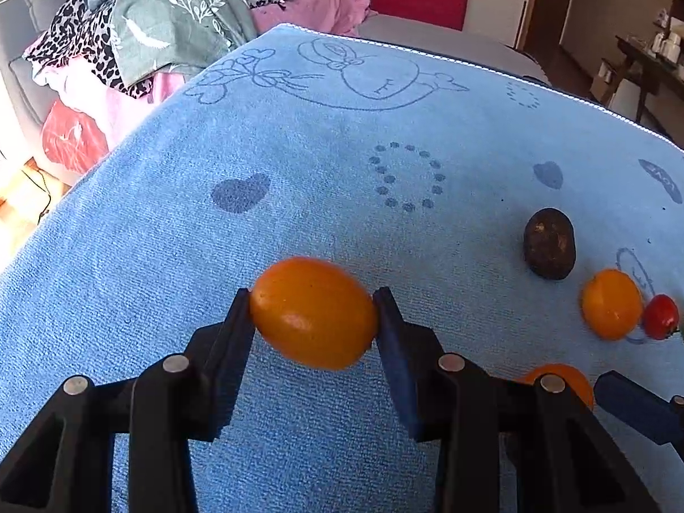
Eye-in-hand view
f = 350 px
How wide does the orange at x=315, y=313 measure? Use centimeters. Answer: 4.3 cm
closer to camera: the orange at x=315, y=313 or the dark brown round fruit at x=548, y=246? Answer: the orange
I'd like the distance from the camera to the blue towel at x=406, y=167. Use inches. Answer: 9.0 in
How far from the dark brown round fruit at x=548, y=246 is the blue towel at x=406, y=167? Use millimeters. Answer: 107 mm
